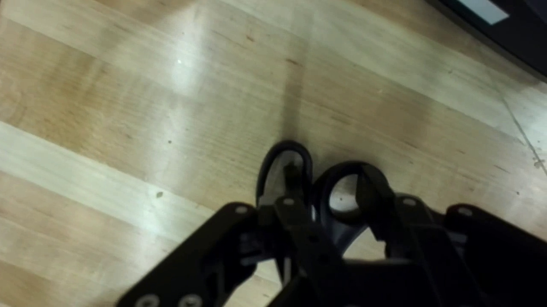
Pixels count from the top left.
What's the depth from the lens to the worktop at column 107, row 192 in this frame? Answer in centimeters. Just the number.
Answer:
17.9
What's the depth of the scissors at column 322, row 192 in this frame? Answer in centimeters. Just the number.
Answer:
16.8
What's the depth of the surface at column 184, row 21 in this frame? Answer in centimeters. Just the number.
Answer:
16.4
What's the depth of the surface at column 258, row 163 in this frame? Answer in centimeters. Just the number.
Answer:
17.6
